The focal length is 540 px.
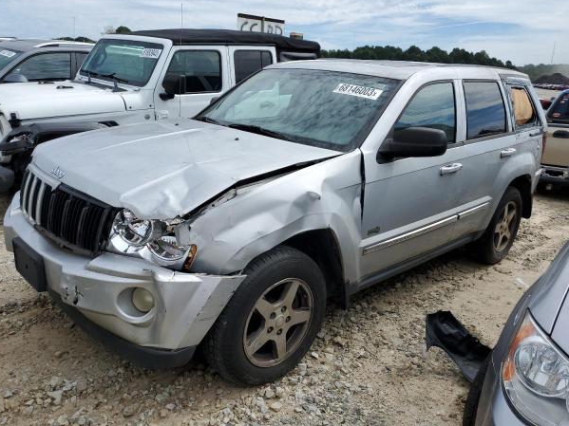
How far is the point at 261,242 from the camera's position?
8.67 ft

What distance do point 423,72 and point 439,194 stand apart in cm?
86

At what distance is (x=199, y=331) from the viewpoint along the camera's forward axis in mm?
2528

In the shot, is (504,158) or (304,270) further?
(504,158)

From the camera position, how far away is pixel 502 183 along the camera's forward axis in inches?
181

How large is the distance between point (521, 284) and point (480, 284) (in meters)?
0.38

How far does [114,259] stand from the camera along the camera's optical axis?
248cm

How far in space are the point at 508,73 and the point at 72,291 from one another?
4.25m

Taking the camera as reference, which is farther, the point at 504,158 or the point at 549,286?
the point at 504,158

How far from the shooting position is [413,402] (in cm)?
300

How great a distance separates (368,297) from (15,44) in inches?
275

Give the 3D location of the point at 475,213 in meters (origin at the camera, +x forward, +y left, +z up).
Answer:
(4.36, -1.53, -0.01)

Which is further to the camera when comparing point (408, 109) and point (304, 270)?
point (408, 109)

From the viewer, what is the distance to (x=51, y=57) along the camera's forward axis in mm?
7644

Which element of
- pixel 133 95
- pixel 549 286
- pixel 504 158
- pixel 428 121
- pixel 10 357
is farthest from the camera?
pixel 133 95

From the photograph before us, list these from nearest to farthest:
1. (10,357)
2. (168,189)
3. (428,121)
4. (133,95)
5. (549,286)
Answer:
(549,286) → (168,189) → (10,357) → (428,121) → (133,95)

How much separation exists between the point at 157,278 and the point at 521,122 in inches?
153

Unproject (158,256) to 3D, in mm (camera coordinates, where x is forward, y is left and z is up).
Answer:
(2444, 571, -198)

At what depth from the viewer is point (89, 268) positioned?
2.50m

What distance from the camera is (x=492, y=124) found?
14.7ft

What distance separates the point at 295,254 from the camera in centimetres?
286

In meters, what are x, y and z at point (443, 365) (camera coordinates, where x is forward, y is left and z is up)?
(3.36, -0.98, -0.95)

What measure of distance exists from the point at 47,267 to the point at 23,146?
2974 millimetres
